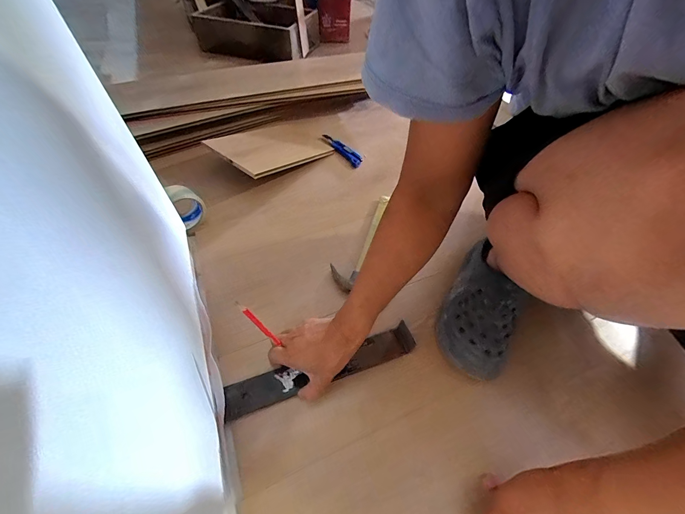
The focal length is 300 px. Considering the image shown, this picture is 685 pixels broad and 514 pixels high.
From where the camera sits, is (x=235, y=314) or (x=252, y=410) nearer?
(x=252, y=410)

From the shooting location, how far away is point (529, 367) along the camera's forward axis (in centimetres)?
50.8

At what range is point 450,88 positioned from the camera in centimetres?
23.3

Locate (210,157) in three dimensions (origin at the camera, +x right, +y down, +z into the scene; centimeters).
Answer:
(-34.5, -26.0, 77.9)

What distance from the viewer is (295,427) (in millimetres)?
440

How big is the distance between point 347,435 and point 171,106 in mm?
873

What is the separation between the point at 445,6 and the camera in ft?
0.618

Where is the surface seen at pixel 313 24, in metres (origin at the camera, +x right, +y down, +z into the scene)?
(-0.107, -0.862, 1.104)

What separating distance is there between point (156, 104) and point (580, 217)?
3.088ft

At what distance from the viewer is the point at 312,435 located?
1.430ft

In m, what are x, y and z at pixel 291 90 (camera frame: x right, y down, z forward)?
(-0.149, -0.487, 0.870)

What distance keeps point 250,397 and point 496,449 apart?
372mm

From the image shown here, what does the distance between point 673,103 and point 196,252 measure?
0.675 m

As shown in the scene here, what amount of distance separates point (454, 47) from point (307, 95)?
30.53 inches

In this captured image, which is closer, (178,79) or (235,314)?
(235,314)

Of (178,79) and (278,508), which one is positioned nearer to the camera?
(278,508)

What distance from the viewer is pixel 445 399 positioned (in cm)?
47.8

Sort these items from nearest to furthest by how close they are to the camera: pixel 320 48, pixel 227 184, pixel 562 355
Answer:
1. pixel 562 355
2. pixel 227 184
3. pixel 320 48

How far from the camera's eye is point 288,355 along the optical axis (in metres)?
0.438

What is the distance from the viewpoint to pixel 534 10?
6.76 inches

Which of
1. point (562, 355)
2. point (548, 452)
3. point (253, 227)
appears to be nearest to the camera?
point (548, 452)

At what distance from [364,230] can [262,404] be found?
0.395 m

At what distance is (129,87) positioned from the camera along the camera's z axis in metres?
0.794
